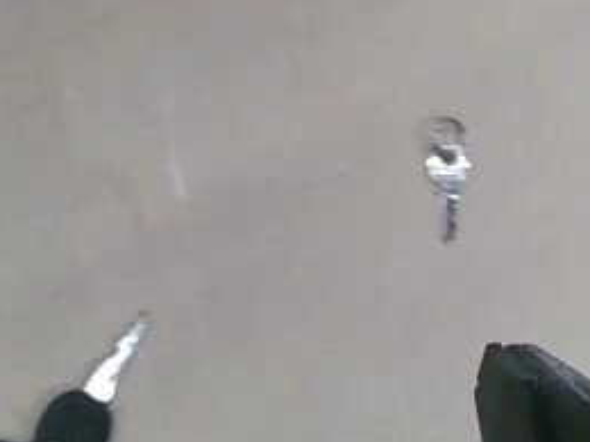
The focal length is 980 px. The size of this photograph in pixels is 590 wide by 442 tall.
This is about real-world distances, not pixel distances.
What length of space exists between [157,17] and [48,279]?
0.316 feet

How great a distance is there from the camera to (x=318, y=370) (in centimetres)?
32.7

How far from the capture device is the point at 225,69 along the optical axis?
1.097 ft

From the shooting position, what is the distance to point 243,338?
1.057 feet

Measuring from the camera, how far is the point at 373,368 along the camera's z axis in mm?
332

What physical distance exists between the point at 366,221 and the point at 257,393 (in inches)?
2.75

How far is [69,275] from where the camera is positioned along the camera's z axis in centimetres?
31.1

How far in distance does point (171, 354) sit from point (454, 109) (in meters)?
0.134

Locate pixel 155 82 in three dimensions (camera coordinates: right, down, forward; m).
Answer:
(-0.047, -0.047, 0.328)

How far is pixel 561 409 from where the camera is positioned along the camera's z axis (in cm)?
11.2

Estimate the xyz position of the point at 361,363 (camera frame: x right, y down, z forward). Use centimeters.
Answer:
(2.2, 4.8, 33.1)

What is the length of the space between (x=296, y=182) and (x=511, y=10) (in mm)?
108

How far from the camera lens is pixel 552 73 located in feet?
1.198

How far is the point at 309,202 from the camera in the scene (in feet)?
1.098

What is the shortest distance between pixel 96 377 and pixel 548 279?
0.533ft

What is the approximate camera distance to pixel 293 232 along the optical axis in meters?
0.332

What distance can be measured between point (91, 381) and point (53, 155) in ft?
0.243

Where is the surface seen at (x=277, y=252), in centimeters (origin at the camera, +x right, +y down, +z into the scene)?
(-0.6, 1.1, 32.9)
